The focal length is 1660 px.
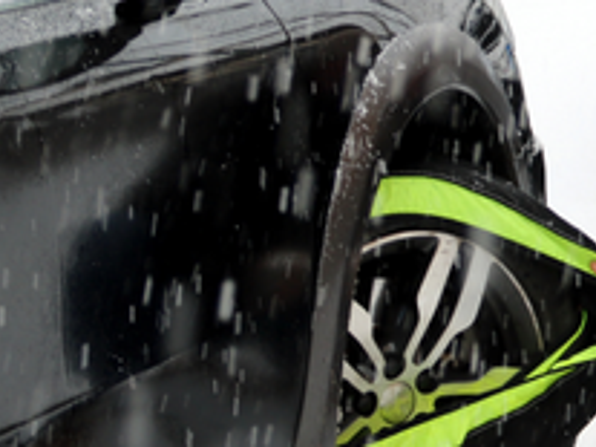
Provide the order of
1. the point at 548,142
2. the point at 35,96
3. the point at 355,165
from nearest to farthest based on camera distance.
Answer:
1. the point at 35,96
2. the point at 355,165
3. the point at 548,142

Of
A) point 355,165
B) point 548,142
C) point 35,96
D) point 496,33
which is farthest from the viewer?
point 548,142

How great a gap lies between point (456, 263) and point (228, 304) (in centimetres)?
50

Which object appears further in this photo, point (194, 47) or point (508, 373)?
point (508, 373)

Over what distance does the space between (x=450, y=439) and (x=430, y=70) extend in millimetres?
564

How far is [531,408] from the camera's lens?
2611 millimetres

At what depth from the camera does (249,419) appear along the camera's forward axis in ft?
7.02

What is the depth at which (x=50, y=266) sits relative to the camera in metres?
1.89

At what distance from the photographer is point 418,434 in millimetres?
2496

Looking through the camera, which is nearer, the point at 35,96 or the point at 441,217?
the point at 35,96

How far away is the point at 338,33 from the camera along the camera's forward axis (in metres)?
2.41

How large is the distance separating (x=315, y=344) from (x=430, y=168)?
0.55m

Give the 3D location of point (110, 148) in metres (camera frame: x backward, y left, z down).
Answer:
(-1.98, 0.21, -0.09)

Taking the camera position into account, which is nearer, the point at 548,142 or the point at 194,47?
the point at 194,47

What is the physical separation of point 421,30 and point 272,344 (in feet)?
2.11

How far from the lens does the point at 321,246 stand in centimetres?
223

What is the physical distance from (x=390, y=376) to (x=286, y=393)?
0.42 m

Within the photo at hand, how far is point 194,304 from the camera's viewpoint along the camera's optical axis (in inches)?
84.2

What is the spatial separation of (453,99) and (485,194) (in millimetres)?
279

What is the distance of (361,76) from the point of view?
2.42 m

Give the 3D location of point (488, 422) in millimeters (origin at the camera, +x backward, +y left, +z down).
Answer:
(-2580, -294, 310)

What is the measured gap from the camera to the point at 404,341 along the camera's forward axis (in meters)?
2.57

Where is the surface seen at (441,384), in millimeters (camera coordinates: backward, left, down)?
(-2604, -224, 253)
